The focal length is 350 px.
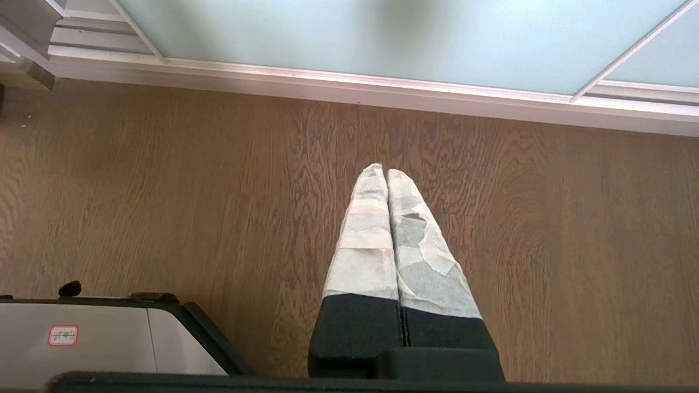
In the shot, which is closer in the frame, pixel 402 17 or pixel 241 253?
pixel 402 17

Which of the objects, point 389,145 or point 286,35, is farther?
point 389,145

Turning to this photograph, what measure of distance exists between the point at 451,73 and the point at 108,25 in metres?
0.702

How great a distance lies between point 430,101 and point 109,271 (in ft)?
2.372

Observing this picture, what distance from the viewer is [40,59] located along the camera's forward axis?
0.703m

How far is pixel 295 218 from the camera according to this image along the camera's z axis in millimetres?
708

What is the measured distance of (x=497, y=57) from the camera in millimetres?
594

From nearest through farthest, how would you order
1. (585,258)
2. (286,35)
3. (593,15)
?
(593,15)
(286,35)
(585,258)

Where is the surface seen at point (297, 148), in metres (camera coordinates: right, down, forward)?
(-0.115, -0.103, 0.741)

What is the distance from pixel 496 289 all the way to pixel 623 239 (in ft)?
0.960

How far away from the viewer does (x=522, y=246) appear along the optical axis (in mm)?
711

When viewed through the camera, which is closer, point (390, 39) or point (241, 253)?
point (390, 39)

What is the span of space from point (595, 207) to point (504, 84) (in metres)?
0.327

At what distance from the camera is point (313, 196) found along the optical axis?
71.9 centimetres

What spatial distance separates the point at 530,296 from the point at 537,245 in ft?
0.336

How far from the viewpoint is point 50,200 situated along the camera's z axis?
27.71 inches

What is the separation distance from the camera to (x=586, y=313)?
69.1 centimetres

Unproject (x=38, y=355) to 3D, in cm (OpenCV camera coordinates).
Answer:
(-36.6, 18.4, 40.7)

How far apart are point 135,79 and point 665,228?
1162 millimetres

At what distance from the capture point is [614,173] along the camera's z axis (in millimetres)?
749

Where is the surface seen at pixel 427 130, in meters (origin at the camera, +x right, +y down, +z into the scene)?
(0.160, -0.144, 0.757)

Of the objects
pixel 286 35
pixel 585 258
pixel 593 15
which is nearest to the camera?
pixel 593 15

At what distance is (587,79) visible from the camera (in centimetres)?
63.4
